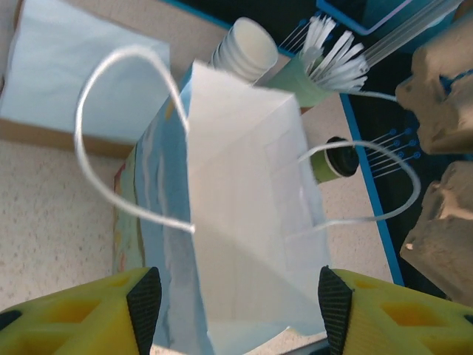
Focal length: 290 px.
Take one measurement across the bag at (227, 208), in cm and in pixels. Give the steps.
True size ≈ 15.1 cm
Edge pixels: (148, 208), (322, 208)
Size in the image = 322 - 148 = 174 px
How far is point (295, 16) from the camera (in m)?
0.744
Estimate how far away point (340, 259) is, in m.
0.647
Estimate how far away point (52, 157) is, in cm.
38.7
